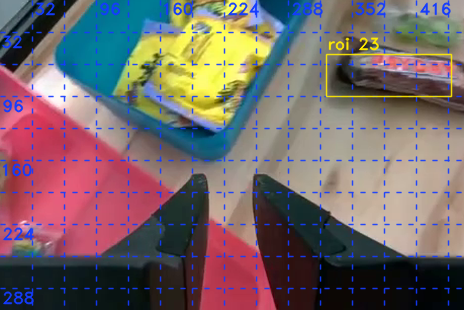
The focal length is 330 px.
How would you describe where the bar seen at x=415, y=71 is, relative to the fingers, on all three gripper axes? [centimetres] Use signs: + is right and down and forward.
[+13.4, -1.8, +12.3]
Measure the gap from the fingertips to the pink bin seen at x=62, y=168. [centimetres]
18.0
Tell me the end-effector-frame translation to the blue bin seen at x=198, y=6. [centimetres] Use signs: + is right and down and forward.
[-1.3, -5.9, +18.3]
